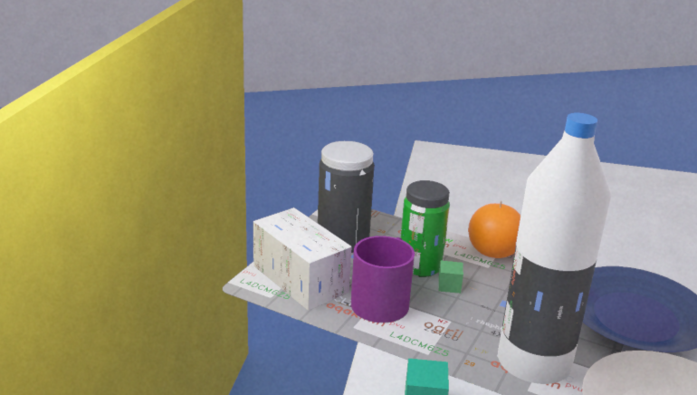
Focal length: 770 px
<question>Let me know the depth of the surface at (510,178). Round it. Don't use digits.</question>
<answer>Fifty-four inches.</answer>
<question>Between the bottle at (555,257) and the box at (301,257), which is at greater depth?</question>
<answer>The box.</answer>
<question>Which has the lower depth value, the block at (426,384) or the plate at (647,311)?</question>
<answer>The block.</answer>
<question>Of the surface at (94,71) and the surface at (617,267), which lies nearer to the camera?</question>
<answer>The surface at (94,71).</answer>
